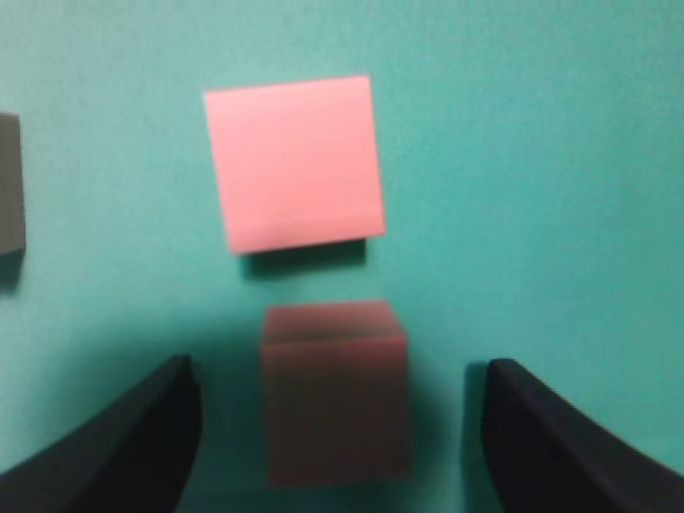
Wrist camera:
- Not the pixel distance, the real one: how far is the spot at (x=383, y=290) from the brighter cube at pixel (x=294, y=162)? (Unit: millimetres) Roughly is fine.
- 48 mm
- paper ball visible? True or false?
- false
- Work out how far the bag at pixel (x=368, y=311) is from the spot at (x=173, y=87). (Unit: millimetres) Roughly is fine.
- no bag visible
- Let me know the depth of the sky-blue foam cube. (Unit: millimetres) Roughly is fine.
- can't see any sky-blue foam cube
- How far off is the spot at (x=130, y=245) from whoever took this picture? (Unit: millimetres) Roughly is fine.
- 125 mm
